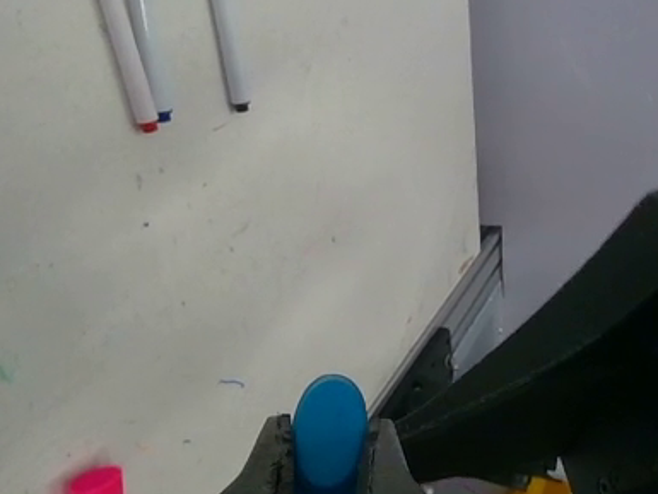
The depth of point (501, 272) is 33.1 inches.
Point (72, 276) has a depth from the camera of 11.4 inches.
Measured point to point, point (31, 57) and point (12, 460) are 6.2 inches apart.
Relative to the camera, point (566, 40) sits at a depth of 26.7 inches.
